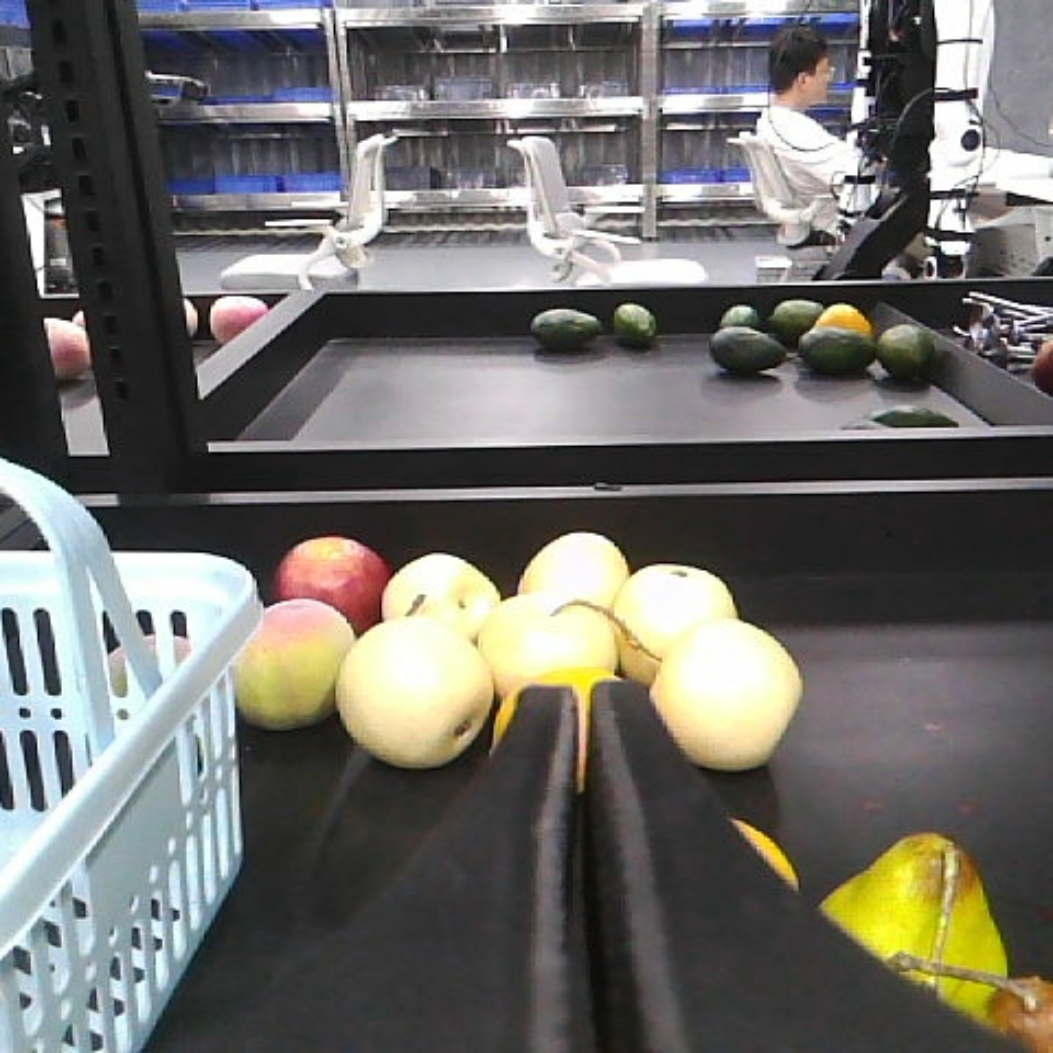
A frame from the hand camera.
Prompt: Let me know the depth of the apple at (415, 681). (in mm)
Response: 582 millimeters

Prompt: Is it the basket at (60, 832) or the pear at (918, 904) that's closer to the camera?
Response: the basket

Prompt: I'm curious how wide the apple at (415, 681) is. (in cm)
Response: 8.1 centimeters

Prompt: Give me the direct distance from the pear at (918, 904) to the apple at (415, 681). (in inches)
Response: 11.2 inches

